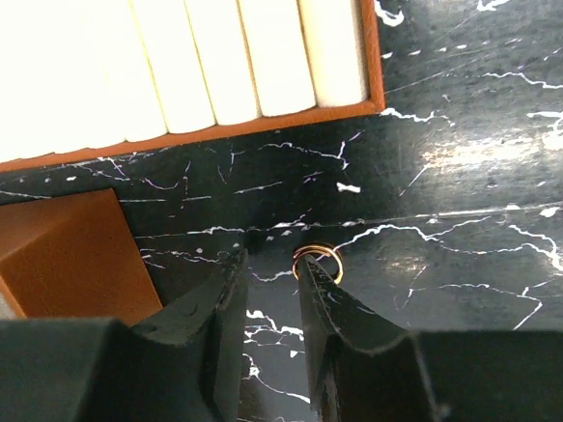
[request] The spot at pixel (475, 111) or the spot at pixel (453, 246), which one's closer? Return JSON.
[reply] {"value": "spot at pixel (475, 111)"}
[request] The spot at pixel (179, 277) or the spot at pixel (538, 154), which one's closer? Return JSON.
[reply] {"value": "spot at pixel (538, 154)"}
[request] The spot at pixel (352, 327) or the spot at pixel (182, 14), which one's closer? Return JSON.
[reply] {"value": "spot at pixel (352, 327)"}
